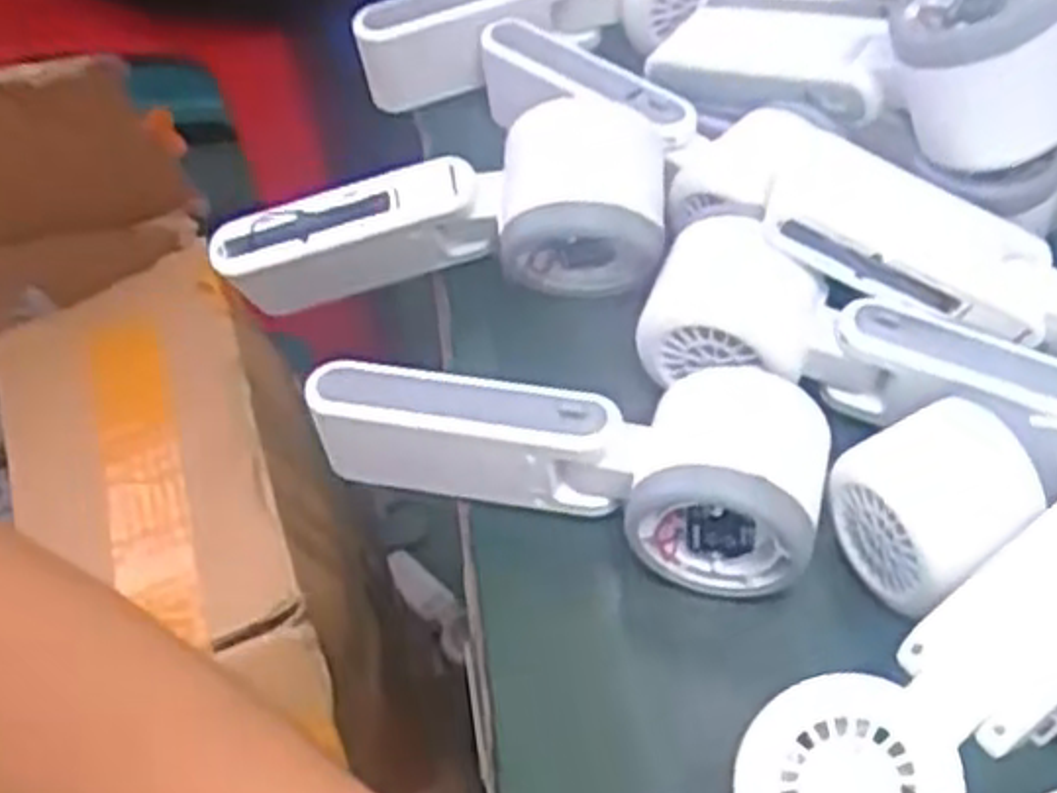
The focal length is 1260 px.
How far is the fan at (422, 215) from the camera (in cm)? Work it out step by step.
Endpoints: (212, 235), (664, 209)
Physical size: about 16.9 cm
Size in pixels = sqrt((664 - 212)^2 + (235 - 209)^2) = 453 px
Distance from the camera = focal length * physical size / size in pixels = 1260 * 16.9 / 453 = 47.0 cm
